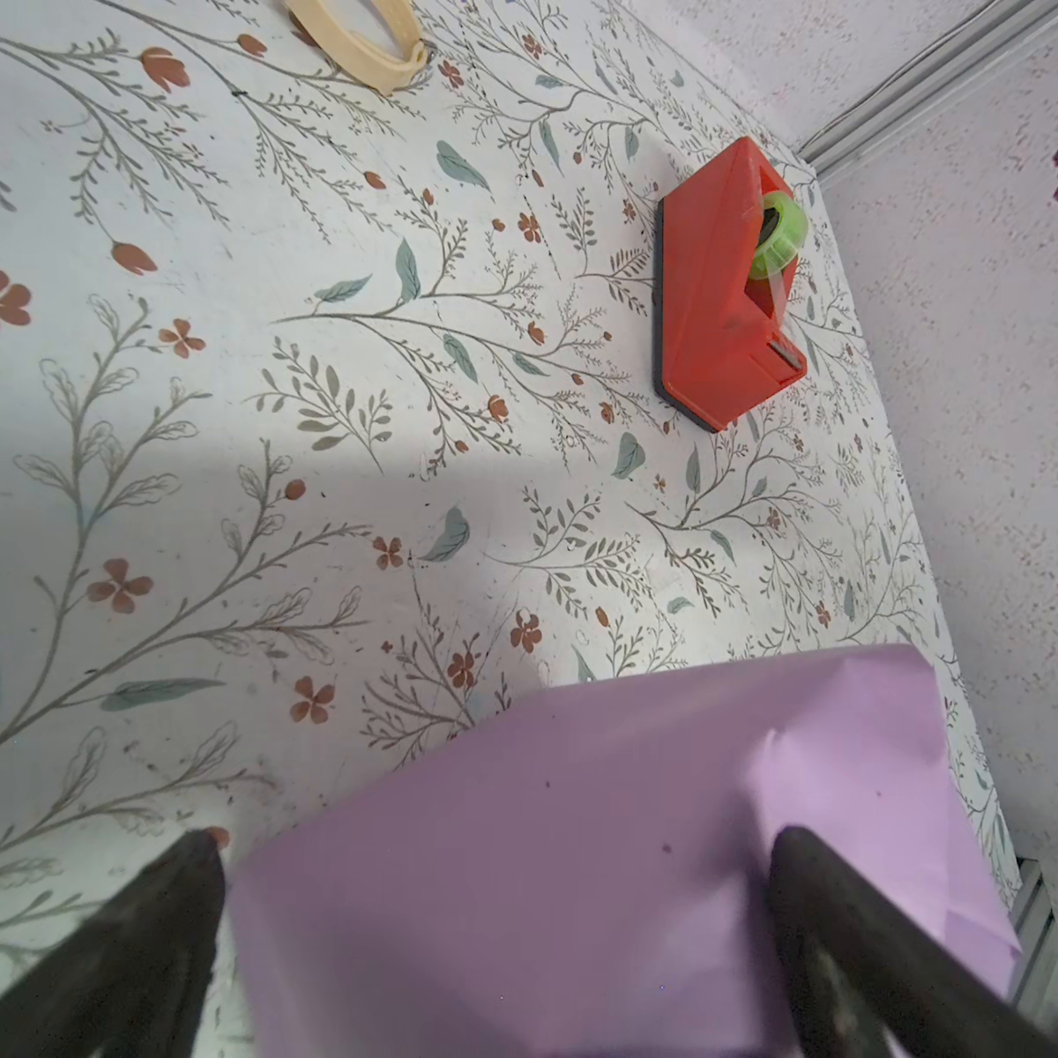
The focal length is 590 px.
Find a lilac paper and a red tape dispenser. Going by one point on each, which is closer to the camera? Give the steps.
Lilac paper: at (517, 901), depth ≈ 9.2 cm
Red tape dispenser: at (729, 222), depth ≈ 34.9 cm
Compare the depths: 9.2 < 34.9
Answer: lilac paper
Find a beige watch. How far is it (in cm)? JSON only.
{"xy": [383, 71], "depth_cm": 25.6}
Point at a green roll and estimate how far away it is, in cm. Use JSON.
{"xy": [782, 240], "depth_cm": 34.4}
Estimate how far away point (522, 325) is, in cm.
29.3
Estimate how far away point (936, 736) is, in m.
0.12
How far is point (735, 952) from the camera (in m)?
0.08
